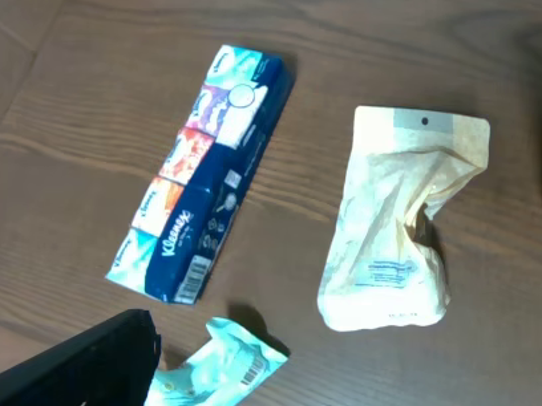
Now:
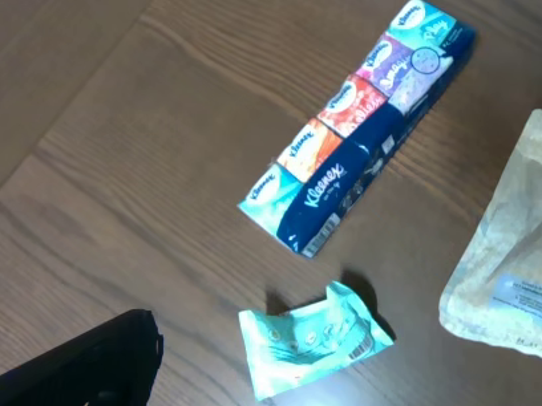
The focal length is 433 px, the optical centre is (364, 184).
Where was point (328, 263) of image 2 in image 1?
[214, 304]
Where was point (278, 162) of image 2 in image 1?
[133, 226]
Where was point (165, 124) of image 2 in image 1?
[37, 225]
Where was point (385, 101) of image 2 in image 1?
[213, 142]
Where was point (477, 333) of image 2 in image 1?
[357, 322]
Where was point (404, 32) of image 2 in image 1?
[219, 77]
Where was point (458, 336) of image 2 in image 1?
[343, 330]
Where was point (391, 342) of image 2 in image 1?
[285, 358]
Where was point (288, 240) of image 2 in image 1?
[157, 293]
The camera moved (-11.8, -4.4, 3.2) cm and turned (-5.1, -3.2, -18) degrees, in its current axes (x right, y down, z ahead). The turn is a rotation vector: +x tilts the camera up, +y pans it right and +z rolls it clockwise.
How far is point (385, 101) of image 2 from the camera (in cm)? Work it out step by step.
In image 1: (213, 142)
Lens distortion: small
Corrected for the turn = (213, 142) rotated by (5.1, 3.2, 18) degrees = (263, 63)
Disparity in x = 263 - 385 = -122 px
Pixels from centre = 263 - 364 = -101 px
Depth = (focal length · move right - pixels from centre · move ahead) / disparity = (433 · (-11.8) - (-101) · 3.2) / (-122) = (-5109.4 - (-323.2)) / (-122) = -4786.2 / (-122) = 39.2 cm
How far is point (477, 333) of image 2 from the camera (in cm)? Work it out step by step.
In image 1: (357, 322)
Lens distortion: small
Corrected for the turn = (357, 322) rotated by (5.1, 3.2, 18) degrees = (345, 276)
Disparity in x = 345 - 477 = -132 px
Pixels from centre = 345 - 364 = -19 px
Depth = (focal length · move right - pixels from centre · move ahead) / disparity = (433 · (-11.8) - (-19) · 3.2) / (-132) = (-5109.4 - (-60.8)) / (-132) = -5048.6 / (-132) = 38.2 cm
